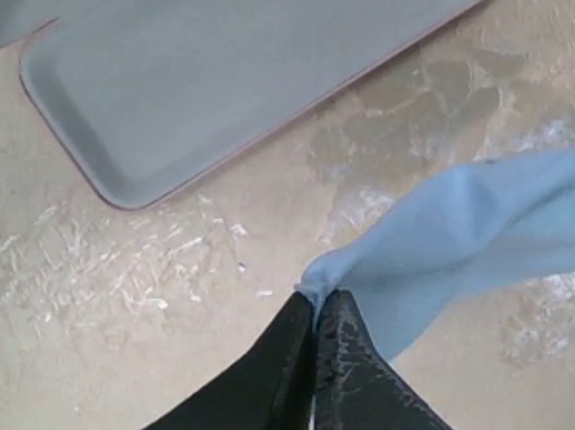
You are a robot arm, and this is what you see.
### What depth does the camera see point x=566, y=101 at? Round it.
27 centimetres

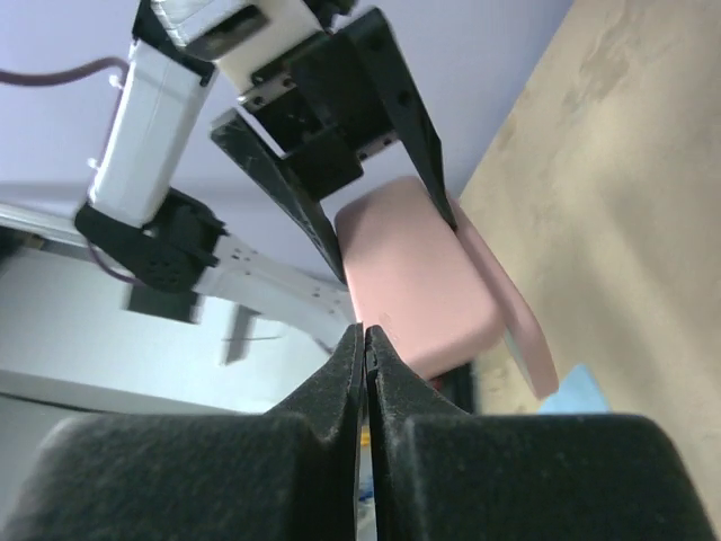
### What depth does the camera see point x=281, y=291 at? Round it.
50 centimetres

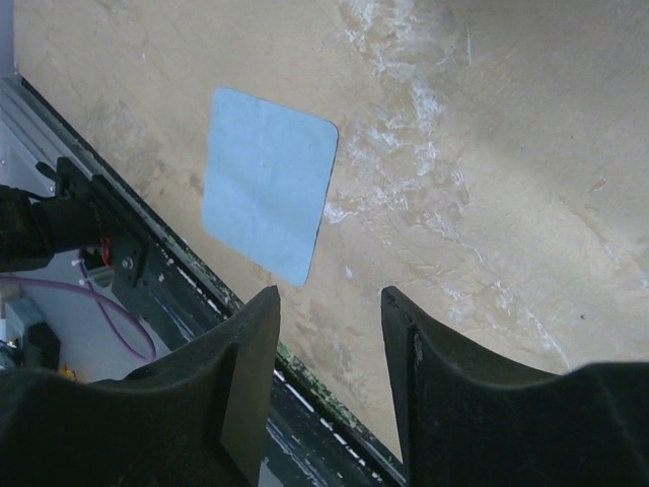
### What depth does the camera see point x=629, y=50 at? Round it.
18 centimetres

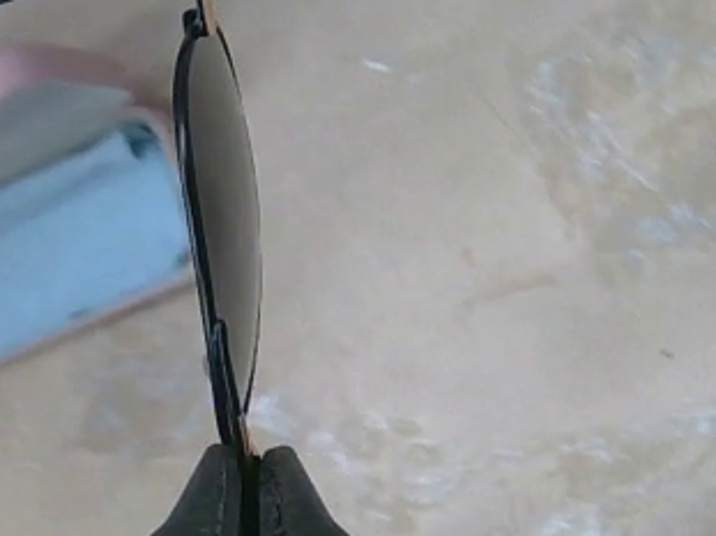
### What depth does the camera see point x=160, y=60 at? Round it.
35 centimetres

